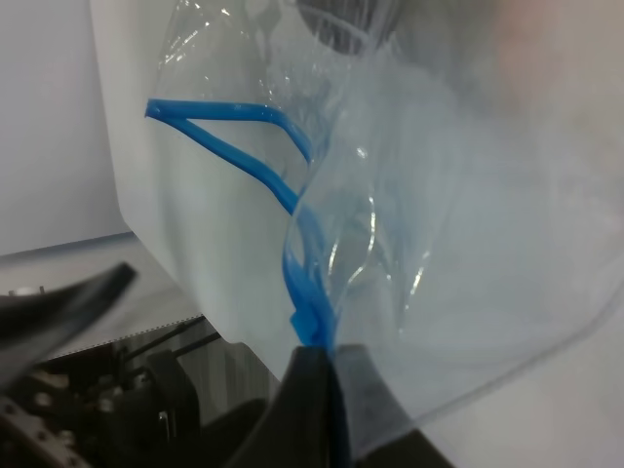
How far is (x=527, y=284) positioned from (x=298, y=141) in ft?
0.588

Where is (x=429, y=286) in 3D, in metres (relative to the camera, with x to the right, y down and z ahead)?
(0.055, 0.025, 0.285)

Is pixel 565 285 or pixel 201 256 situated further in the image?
pixel 201 256

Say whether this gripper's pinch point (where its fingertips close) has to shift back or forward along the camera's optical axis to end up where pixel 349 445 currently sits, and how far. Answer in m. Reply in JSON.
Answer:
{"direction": "back", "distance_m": 0.034}

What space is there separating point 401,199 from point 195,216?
325 mm

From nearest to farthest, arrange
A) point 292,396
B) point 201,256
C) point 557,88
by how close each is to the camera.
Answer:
1. point 292,396
2. point 557,88
3. point 201,256

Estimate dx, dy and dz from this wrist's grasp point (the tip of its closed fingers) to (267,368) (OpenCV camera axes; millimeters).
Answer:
(-42, 82, 380)

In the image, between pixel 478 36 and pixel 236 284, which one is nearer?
pixel 478 36

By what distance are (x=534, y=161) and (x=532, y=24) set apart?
48 millimetres

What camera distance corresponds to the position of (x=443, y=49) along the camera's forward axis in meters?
0.249

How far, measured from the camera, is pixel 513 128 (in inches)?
8.93

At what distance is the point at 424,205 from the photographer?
279 millimetres

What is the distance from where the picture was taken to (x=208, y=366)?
252.5 cm

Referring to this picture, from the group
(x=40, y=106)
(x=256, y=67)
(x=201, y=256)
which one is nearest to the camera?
(x=256, y=67)

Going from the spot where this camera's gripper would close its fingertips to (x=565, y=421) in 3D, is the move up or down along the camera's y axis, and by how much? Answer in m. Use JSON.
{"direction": "down", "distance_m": 0.043}

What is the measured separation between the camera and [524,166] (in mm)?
227

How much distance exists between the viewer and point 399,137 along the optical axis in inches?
11.29

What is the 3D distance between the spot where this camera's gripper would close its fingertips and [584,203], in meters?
0.133

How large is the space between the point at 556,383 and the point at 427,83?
0.446 ft

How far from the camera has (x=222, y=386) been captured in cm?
242.6

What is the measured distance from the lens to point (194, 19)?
0.478 meters

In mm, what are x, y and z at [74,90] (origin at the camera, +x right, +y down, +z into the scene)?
(-340, -205, 851)

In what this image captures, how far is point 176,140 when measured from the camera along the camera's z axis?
0.572 m

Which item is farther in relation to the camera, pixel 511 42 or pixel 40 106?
pixel 40 106

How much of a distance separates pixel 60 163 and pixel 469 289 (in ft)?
2.600

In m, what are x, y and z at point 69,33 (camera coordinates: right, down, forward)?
(-0.331, -0.272, 0.812)

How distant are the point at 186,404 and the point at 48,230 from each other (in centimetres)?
50.7
